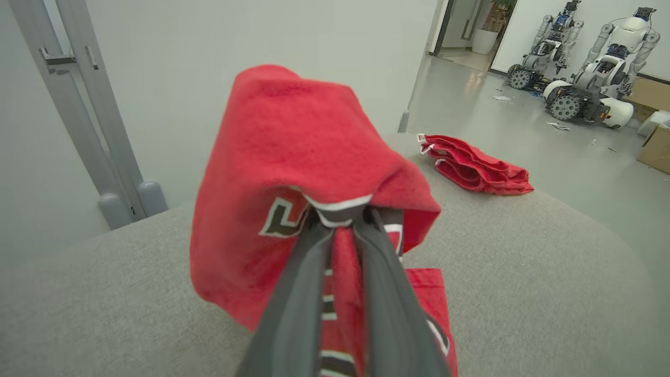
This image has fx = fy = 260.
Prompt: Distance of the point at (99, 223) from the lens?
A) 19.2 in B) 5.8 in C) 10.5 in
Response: A

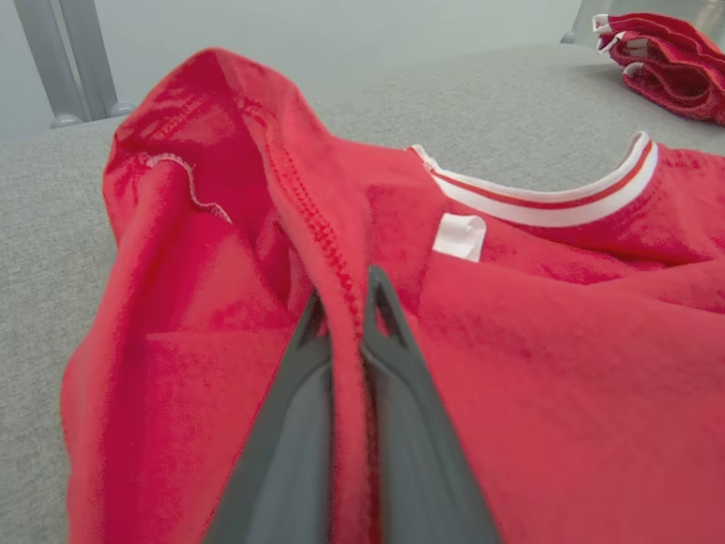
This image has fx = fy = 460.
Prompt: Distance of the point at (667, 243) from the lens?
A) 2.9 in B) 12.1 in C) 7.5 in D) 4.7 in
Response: C

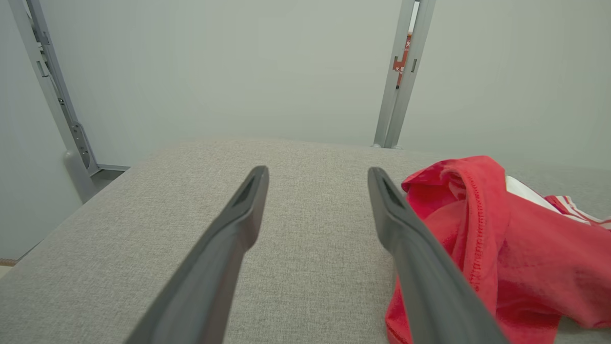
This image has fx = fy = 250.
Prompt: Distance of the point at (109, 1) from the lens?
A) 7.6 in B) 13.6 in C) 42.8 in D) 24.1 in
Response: D

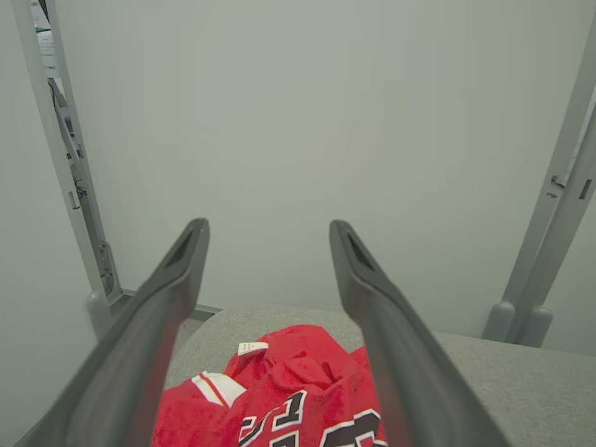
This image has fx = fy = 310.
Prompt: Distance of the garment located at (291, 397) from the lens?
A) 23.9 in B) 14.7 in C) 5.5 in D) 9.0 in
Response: D

